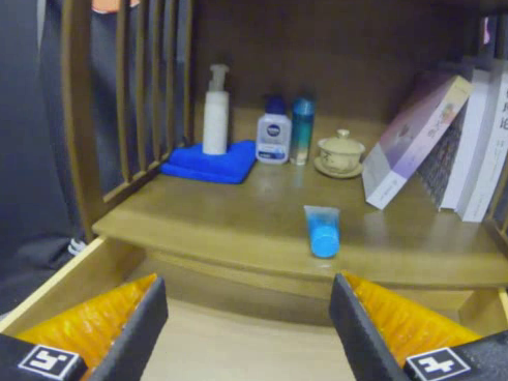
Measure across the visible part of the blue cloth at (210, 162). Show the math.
True size ≈ 14.9 cm
Edge pixels: (167, 162), (255, 162)
Apparent size = 255 - 167 = 88 px
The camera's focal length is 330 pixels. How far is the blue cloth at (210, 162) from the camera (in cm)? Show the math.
Distance from the camera = focal length × true size / apparent size = 330 × 14.9 / 88 = 55.9 cm
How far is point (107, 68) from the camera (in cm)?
91.8
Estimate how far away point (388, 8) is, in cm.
50.2
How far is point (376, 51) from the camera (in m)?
0.539
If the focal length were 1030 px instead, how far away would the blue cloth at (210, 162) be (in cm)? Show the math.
Distance from the camera = focal length × true size / apparent size = 1030 × 14.9 / 88 = 174.4 cm
